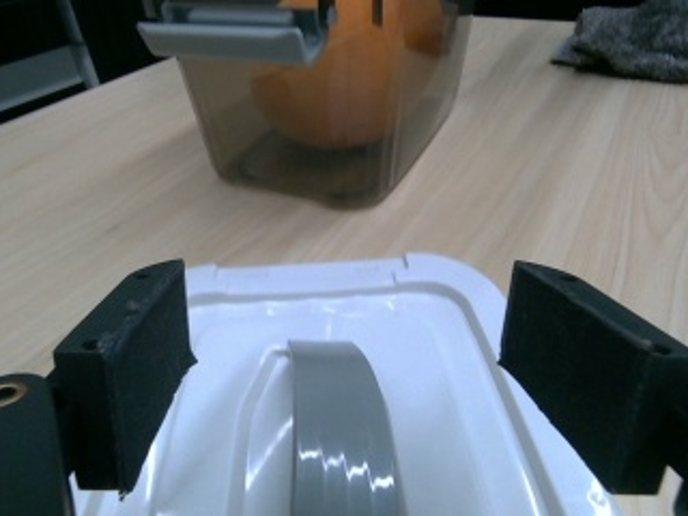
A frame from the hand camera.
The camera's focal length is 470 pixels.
Seen from the camera, the point at <18, 179> lies at a depth of 33.3 cm.
The vector from the point at <149, 207> to the handle at <338, 428> has a length of 23.2 cm.
The distance between the camera and the handle at <338, 428> comes out to 11.7 cm.
The direct distance between the point at <35, 312> and the point at <164, 469> works out to 12.7 cm.
The range from the camera to the point at <549, 179> is 30.7 cm.
The distance between the camera and the point at <164, 469> comes out to 15.0 cm.
A string stretched from the point at <568, 179> to the point at <18, 179> would measure 38.9 cm.
